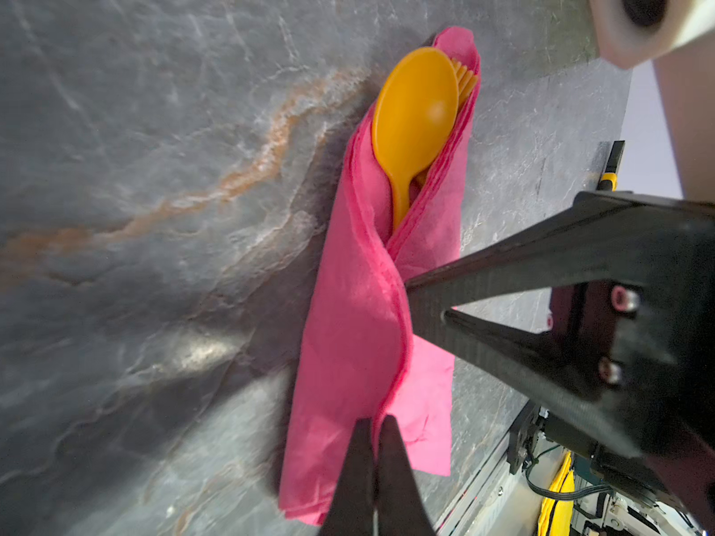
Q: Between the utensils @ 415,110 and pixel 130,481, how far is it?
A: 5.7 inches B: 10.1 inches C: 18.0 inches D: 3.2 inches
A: A
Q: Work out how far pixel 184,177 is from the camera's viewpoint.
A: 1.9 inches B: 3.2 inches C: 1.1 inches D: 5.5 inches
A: B
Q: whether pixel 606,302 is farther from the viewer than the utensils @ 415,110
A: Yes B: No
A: B
